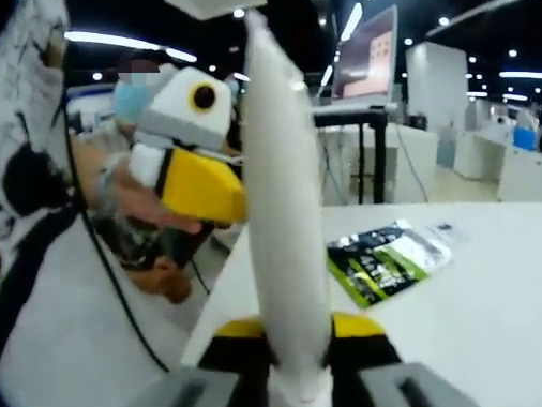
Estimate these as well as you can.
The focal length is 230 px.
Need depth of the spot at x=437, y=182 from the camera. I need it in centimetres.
Maybe 233.8 centimeters.
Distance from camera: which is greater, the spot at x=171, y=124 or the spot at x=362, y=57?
The spot at x=362, y=57.
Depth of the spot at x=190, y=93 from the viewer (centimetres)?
15.9 centimeters, roughly.
